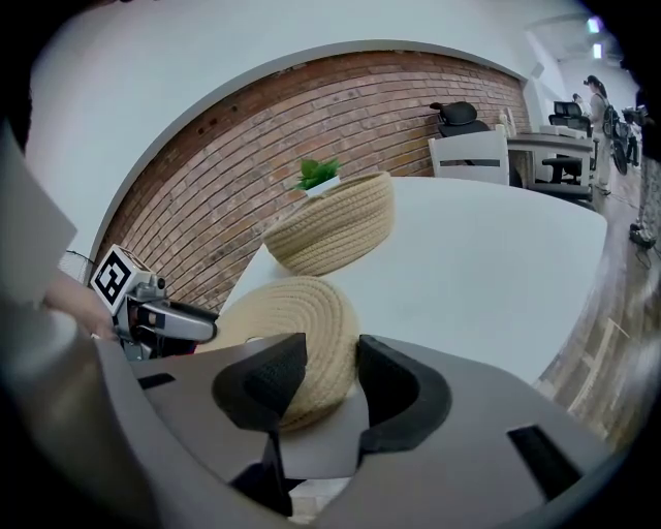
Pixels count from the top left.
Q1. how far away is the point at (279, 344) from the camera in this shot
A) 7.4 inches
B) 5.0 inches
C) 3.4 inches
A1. C

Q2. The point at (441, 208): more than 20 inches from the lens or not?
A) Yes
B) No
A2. B

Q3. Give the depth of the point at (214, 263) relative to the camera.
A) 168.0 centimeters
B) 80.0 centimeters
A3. B

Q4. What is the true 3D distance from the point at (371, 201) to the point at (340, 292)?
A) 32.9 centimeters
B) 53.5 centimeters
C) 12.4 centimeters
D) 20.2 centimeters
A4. C

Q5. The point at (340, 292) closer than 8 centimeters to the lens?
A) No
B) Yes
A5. A

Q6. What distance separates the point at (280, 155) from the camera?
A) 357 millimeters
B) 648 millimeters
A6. B

